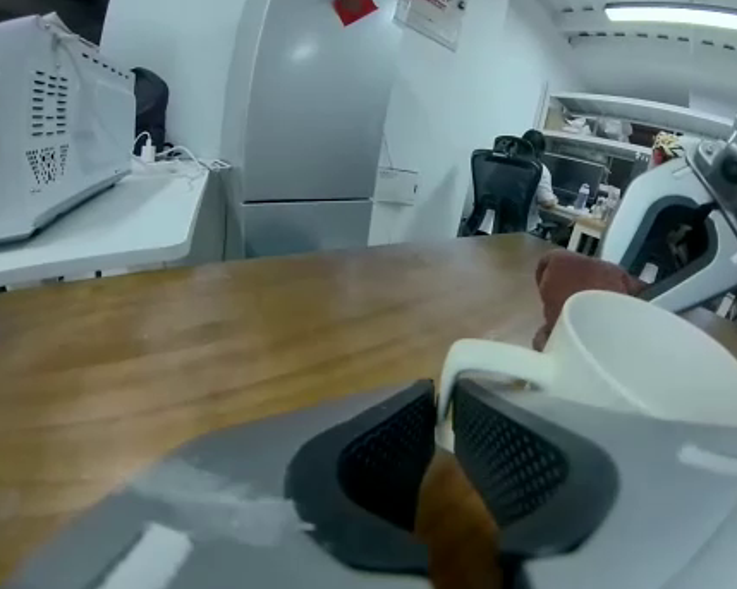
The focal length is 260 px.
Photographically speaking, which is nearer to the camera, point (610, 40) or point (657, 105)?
point (657, 105)

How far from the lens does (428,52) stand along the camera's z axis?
967 millimetres

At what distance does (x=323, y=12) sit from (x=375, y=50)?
214 millimetres

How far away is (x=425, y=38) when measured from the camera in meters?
0.914

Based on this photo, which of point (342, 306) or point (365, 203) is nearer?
point (342, 306)

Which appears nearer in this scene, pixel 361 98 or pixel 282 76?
pixel 282 76

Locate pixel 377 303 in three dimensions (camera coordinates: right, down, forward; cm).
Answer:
(0.8, 0.9, 26.1)

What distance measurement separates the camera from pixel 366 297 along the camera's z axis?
0.269m

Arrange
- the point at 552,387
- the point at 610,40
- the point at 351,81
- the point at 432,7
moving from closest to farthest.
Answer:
the point at 552,387 → the point at 351,81 → the point at 432,7 → the point at 610,40

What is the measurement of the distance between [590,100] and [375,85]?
2.257m

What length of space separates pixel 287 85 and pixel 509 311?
0.815m

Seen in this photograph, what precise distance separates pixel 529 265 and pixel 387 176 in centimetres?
105.1

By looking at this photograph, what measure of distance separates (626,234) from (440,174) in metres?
1.510

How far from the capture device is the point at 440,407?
109 millimetres

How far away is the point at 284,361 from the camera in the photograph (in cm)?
18.7

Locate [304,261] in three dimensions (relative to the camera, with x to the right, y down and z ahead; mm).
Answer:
(-79, -39, 326)

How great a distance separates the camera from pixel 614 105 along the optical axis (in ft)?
4.022

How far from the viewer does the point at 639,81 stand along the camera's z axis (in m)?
1.111

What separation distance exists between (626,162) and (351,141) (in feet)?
9.043

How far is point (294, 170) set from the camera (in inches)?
30.09

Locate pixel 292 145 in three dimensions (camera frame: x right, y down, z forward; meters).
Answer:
(-0.249, -0.441, 0.717)

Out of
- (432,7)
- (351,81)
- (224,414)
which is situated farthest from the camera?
(432,7)

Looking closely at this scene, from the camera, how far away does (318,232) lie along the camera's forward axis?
0.919m
